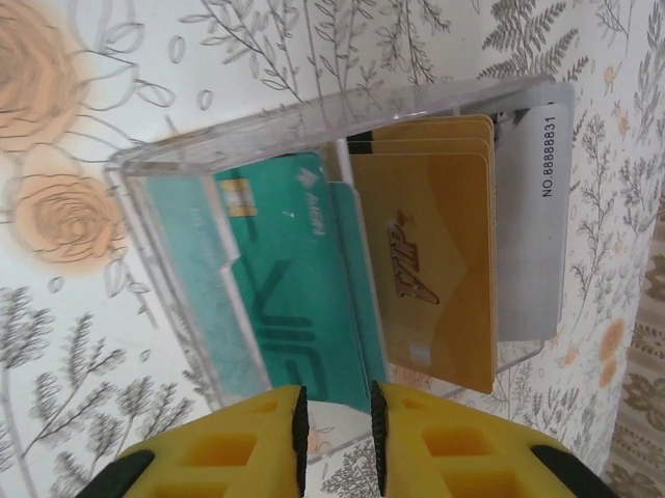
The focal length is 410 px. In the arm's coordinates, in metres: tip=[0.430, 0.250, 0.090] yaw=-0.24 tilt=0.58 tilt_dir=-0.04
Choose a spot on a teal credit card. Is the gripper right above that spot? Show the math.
Teal credit card: at (289, 272)
Going straight down, the gripper lands at: (263, 325)
Offset right in the picture ≈ 0.006 m
Offset up in the picture ≈ 0.019 m
Picture right, in the arm's axes = (cos(yaw), sin(yaw)) = (cos(-0.24), sin(-0.24)) = (0.971, -0.238)
Picture up, in the arm's axes = (-sin(yaw), cos(yaw)) = (0.238, 0.971)
Move = offset right × picture right + offset up × picture up = 0.006 × (0.971, -0.238) + 0.019 × (0.238, 0.971) = (0.010, 0.017) m
Goal = tip + move = (0.430, 0.250) + (0.010, 0.017) = (0.440, 0.267) m
Length of the move = √(0.010² + 0.017²) = 0.01972 m
Lined up (within 0.02 m)? 0.01972 < 0.02, so yes
